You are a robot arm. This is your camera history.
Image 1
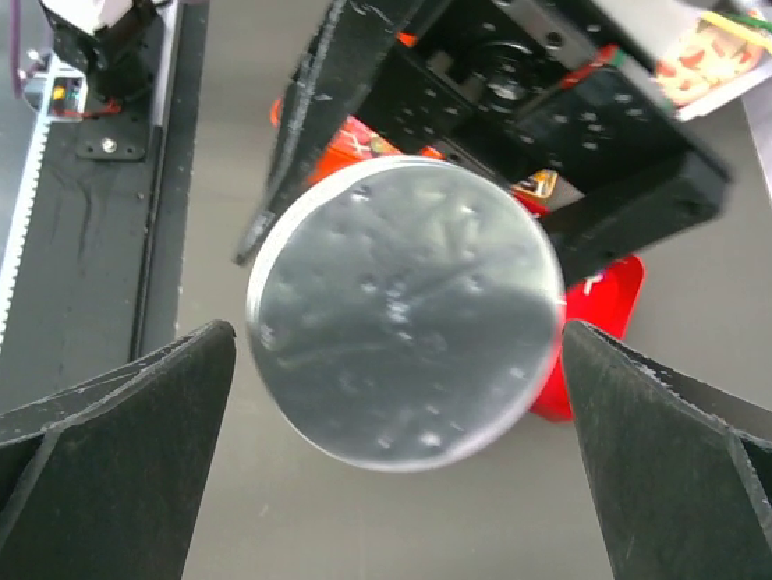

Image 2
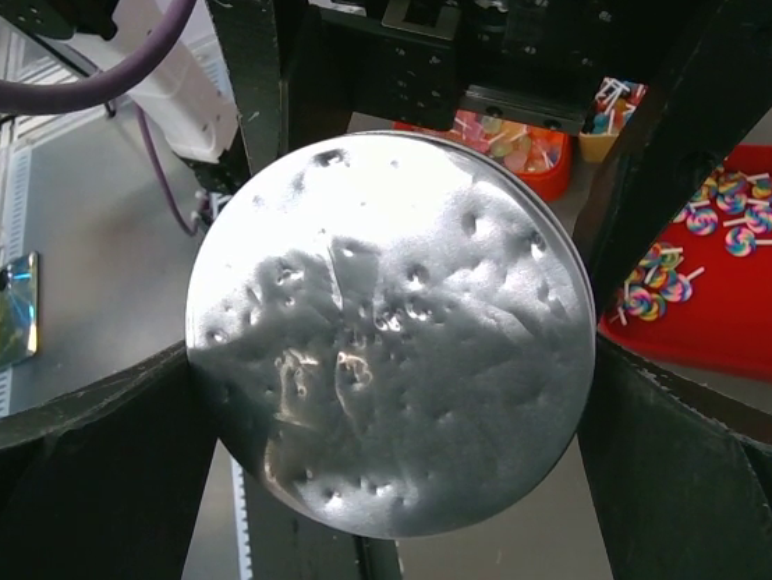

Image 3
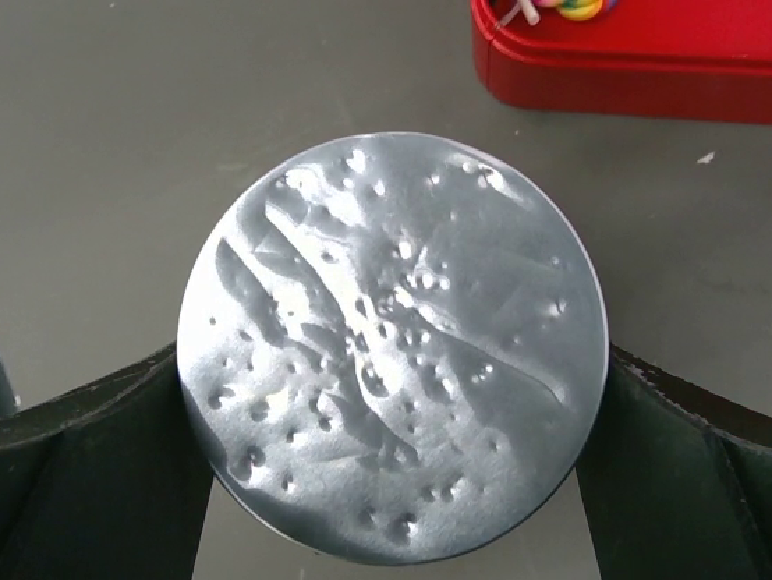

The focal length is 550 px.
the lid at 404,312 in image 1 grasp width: 8 centimeters
